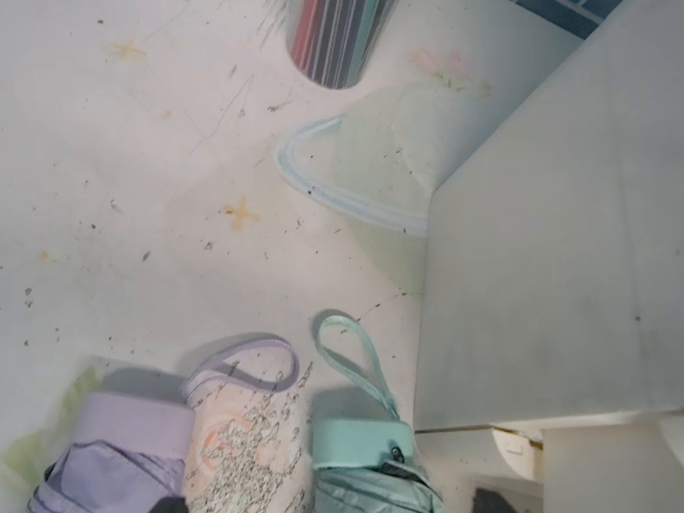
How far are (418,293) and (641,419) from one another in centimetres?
16.7

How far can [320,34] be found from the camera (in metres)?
0.30

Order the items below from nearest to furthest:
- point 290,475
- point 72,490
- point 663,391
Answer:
point 663,391
point 72,490
point 290,475

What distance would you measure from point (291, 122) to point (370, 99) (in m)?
0.07

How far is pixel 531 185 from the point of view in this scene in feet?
0.71

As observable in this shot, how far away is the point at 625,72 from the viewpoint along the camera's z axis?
176mm

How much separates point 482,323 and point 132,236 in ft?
0.67

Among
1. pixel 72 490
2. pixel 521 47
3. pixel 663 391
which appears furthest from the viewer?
pixel 521 47

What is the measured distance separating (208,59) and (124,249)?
149mm

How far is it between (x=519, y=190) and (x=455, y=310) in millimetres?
73

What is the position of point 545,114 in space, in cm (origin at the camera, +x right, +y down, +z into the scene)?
(10.2, -6.7, 22.0)

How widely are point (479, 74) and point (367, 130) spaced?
142 millimetres

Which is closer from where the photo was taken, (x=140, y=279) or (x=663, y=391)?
(x=663, y=391)

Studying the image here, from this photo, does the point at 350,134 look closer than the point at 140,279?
No

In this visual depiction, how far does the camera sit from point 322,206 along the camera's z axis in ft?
0.98

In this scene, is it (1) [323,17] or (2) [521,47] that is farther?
(2) [521,47]

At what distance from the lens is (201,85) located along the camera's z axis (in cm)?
30.2

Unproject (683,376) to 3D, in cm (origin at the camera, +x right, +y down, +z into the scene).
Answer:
(9.8, 3.2, 12.7)

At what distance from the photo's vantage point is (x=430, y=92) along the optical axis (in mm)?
372

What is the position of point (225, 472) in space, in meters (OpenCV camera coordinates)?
(-0.061, 0.106, 0.225)

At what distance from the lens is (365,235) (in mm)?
303

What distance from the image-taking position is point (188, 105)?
29.3cm

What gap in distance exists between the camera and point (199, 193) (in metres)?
0.27
